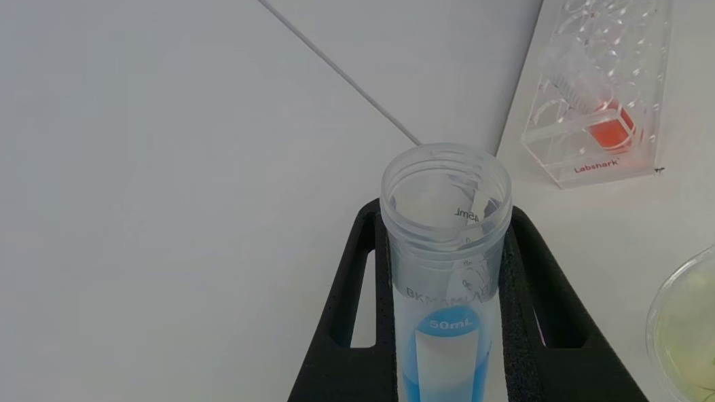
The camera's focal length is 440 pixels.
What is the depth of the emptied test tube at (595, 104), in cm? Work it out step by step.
True size ≈ 10.3 cm
Opposite edges: (550, 41), (627, 149)
Size in pixels = √((627 − 550)² + (149 − 41)²) = 133 px
Distance from the camera = focal length × true size / size in pixels = 440 × 10.3 / 133 = 34.1 cm
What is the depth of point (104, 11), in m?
0.27
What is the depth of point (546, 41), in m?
0.55
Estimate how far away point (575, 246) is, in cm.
37.4
